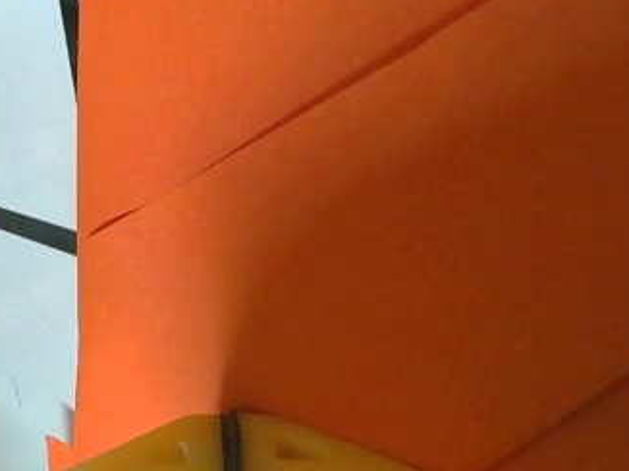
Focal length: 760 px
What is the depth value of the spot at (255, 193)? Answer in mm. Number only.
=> 79
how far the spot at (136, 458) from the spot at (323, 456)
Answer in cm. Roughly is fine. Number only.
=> 2
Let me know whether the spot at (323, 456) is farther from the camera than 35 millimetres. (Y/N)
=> Y
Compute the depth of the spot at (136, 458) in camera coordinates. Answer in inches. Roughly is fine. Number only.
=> 3
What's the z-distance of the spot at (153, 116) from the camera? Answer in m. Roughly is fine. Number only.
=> 0.08
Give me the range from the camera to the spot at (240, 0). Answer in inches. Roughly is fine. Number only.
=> 3
